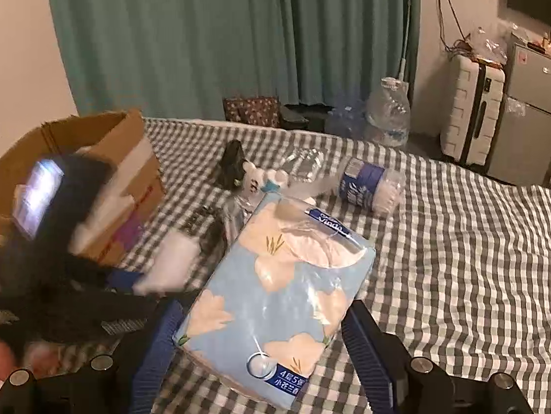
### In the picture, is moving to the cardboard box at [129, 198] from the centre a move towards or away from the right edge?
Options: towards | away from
away from

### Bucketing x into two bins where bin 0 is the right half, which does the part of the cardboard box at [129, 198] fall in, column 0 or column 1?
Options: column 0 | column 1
column 1

